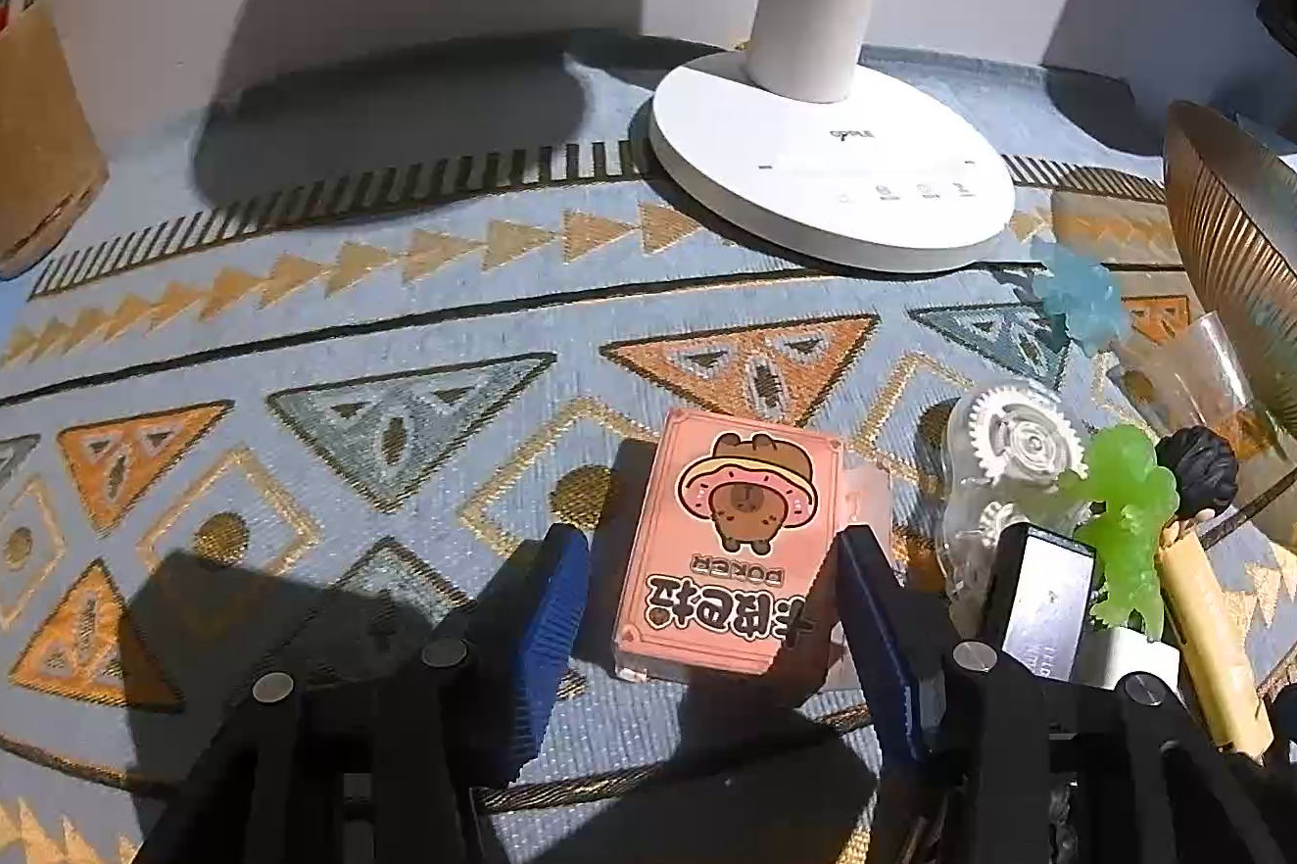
Query: Would tapping the patterned cloth @ (268, 430) from the right move it closer to the middle of the image?
Result: no
Query: If you guide a person facing the camera toward the patterned cloth @ (268, 430) by clock directions, with 12 straight ahead, is it closer to 3 o'clock or 9 o'clock?
Result: 3 o'clock
